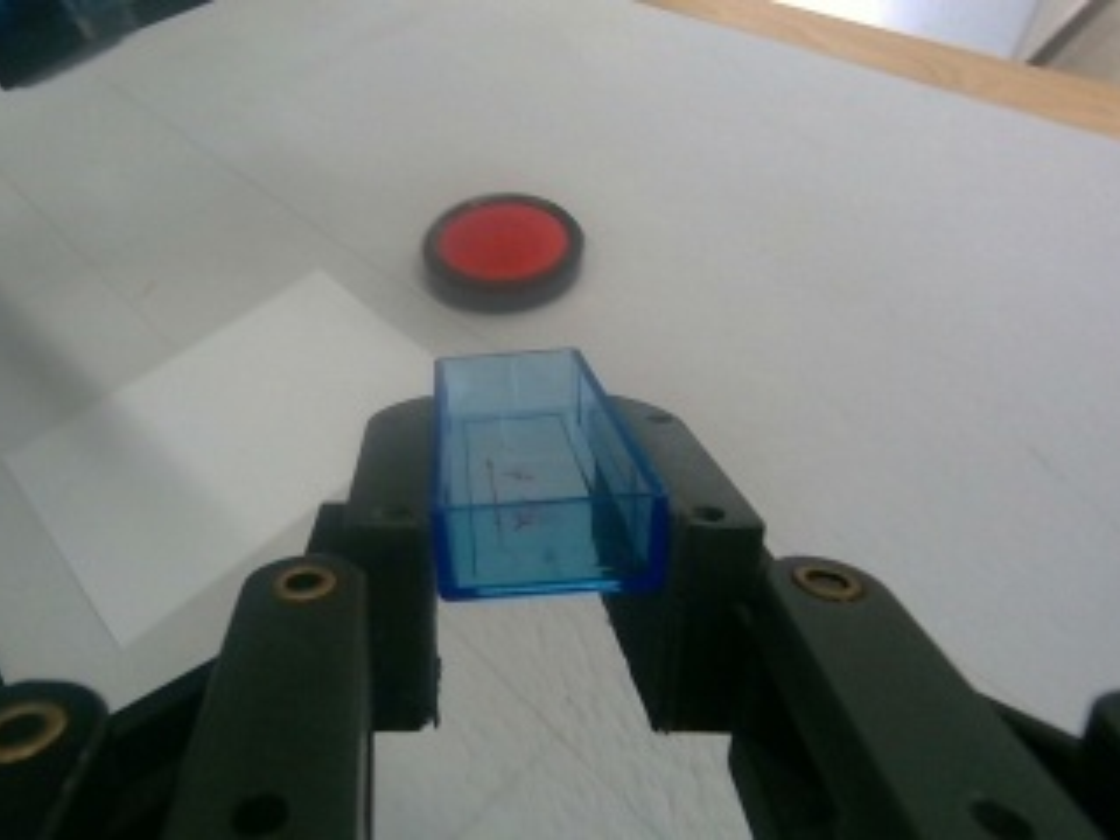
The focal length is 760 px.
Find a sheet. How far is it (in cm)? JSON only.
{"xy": [218, 442], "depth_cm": 28.1}
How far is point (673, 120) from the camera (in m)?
0.402
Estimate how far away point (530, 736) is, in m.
0.203
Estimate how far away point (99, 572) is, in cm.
24.9
